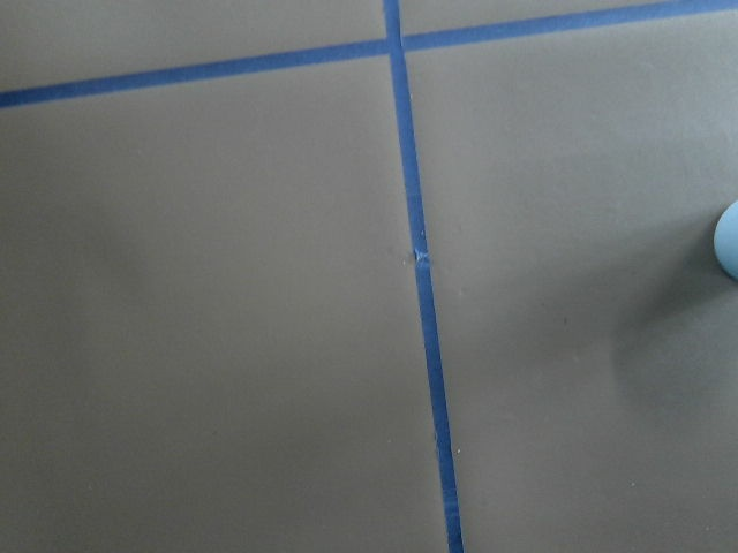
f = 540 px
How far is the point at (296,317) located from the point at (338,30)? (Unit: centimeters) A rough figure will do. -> approx 18 cm
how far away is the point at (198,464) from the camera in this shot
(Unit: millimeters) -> It's about 359 mm away.
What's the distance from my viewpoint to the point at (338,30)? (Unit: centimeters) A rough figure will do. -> It's about 34 cm away.
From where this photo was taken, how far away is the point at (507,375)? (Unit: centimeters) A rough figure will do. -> About 35 cm from the camera.
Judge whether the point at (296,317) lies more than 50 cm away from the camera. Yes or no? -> no
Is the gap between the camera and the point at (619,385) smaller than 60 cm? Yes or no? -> yes
